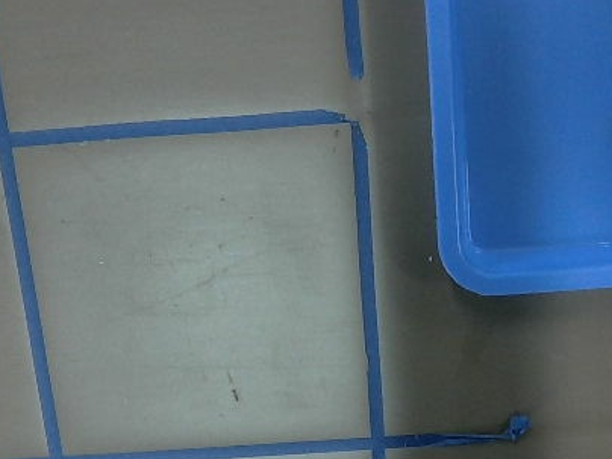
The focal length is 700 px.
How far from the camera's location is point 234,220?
492 mm

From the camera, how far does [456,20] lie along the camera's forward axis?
1.497ft

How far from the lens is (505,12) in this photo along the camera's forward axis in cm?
45.3

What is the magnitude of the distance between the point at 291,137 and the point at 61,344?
22.5cm

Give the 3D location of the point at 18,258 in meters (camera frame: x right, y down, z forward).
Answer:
(-0.201, 0.021, 0.509)

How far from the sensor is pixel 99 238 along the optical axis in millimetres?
502

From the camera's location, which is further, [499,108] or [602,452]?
[602,452]

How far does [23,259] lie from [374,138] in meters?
0.261

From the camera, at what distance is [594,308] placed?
0.484 metres

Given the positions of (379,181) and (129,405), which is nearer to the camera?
(379,181)

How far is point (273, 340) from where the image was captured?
0.505 meters

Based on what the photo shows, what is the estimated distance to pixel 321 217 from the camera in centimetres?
48.7

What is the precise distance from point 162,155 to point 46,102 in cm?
8.4

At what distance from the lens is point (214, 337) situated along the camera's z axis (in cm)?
50.8

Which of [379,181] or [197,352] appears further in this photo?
[197,352]

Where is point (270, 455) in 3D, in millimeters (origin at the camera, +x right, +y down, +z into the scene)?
(-26, 168, 521)

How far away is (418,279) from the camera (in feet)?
1.606

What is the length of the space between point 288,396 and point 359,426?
0.188ft

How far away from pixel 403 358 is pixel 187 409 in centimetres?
16.4

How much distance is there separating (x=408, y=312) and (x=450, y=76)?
6.55 inches

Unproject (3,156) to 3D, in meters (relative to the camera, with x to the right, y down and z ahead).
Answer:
(-0.205, -0.049, 0.496)
